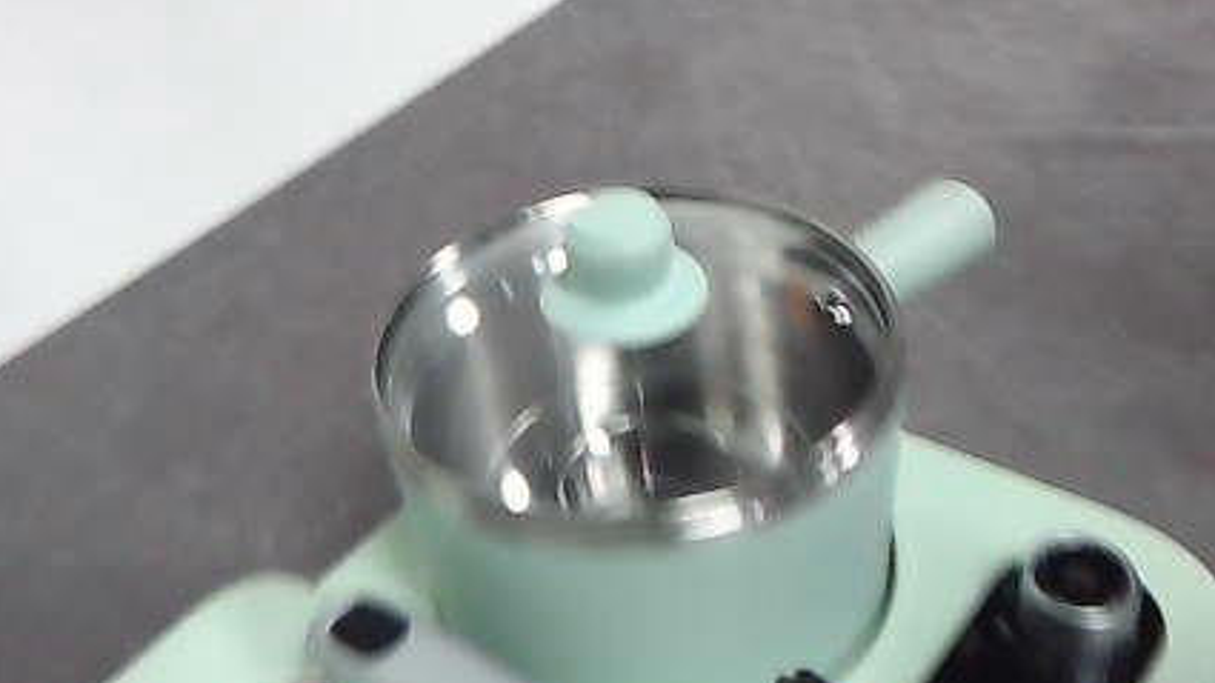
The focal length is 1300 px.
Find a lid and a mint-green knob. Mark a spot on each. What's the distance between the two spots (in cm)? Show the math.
Lid: pixel (641, 364), depth ≈ 37.2 cm
Mint-green knob: pixel (630, 290), depth ≈ 36.2 cm
Gap across the image ≈ 2.1 cm
Depth gap = 37.2 − 36.2 = 1.0 cm
Straight-line distance = √(gap across the image² + depth gap²) = √(2.1² + 1.0²) = 2.3 cm
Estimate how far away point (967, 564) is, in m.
0.420
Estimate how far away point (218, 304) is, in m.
0.702
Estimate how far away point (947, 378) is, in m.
0.576
